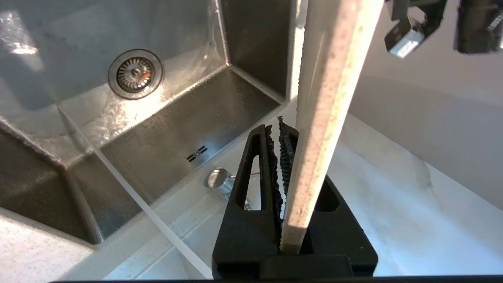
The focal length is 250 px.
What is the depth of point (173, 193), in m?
0.525
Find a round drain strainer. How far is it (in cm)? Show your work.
Position in the image: (135, 72)
Endpoints: (108, 74), (162, 74)
Apparent size = 162 - 108 = 54 px
Real size ≈ 11.6 cm
Depth = focal length * real size / apparent size = 250 * 11.6 / 54 = 53.7 cm
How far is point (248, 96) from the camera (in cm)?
65.3
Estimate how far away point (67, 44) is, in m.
0.399
